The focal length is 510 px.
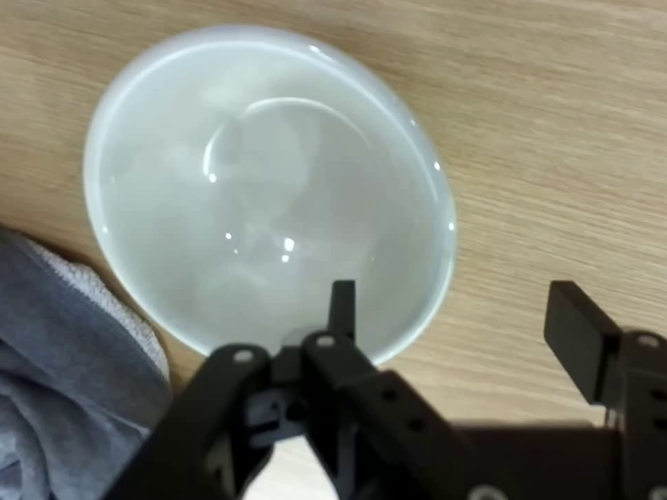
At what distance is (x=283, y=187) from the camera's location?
229 millimetres

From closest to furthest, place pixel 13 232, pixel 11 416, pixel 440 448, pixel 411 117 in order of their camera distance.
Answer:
pixel 440 448, pixel 411 117, pixel 11 416, pixel 13 232

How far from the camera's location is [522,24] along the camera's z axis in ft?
0.58

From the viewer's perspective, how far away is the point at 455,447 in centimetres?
7.8

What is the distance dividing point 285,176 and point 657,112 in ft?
0.48

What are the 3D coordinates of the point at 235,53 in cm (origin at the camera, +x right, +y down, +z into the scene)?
(-2.8, -5.7, 15.0)

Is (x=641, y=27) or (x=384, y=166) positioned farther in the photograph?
(x=384, y=166)

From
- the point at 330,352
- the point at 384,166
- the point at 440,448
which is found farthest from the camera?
the point at 384,166

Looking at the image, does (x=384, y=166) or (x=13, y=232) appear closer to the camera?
(x=384, y=166)

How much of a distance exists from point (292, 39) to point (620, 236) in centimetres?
15.3

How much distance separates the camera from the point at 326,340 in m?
0.12

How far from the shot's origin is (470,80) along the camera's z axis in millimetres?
191

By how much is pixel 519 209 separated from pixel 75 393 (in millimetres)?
226

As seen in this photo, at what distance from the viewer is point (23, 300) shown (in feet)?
0.85

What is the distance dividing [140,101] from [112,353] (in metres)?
0.15

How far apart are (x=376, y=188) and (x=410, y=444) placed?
151 millimetres

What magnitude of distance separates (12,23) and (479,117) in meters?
0.20

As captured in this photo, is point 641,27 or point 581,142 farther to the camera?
point 581,142

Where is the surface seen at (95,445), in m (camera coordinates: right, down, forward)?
(-0.116, 0.096, 0.255)

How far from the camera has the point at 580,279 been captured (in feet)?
0.72

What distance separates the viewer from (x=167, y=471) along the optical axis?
0.275 feet

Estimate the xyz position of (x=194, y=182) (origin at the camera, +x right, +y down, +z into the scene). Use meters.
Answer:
(-0.056, -0.027, 0.211)

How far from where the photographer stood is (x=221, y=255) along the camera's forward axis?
0.23 m
